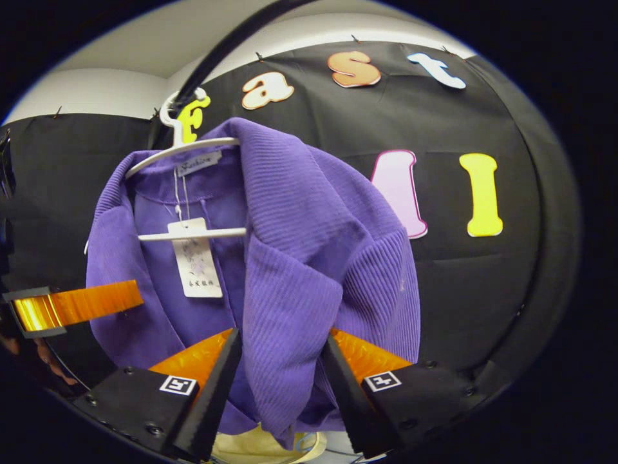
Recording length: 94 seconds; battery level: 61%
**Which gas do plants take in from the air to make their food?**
Plants take in carbon dioxide to make their food.

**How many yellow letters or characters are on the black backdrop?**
There are two yellow ones on the backdrop.

**Measure how far the jacket at column 299, row 258 and the surface at column 185, row 128 are from each other. (in centimetres) Answer in JSON.**
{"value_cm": 105}

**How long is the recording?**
The recording is 94 seconds long.

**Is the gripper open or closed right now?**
It's open.

**Relative to the camera, is the jacket at column 299, row 258 nearer than the surface at column 420, row 180? Answer in JSON.**
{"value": true}

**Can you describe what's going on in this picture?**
A purple corduroy jacket with a paper tag hangs on a white hanger in front of a black fabric backdrop decorated with colorful letters. A gripper with black and orange fingers reaches in from the bottom of the view.

